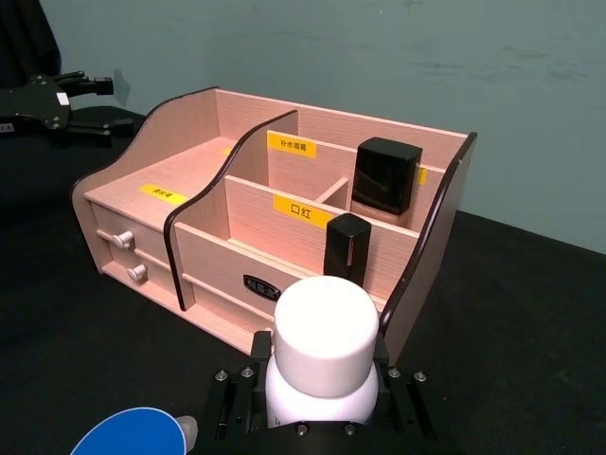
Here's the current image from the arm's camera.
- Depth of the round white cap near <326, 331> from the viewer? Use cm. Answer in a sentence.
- The range from the camera to the round white cap near <326, 331> is 11.6cm.
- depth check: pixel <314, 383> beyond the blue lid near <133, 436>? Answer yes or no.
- no
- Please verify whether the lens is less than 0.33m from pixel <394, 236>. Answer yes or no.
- yes
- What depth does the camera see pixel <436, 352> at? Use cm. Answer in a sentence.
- The distance from the camera to pixel <436, 352> is 28.8cm.
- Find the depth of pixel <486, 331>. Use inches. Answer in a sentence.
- From the viewpoint of this photo, pixel <486, 331> is 12.0in away.
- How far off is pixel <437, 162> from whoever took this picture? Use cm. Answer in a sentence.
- Pixel <437, 162> has a depth from the camera of 31.5cm.
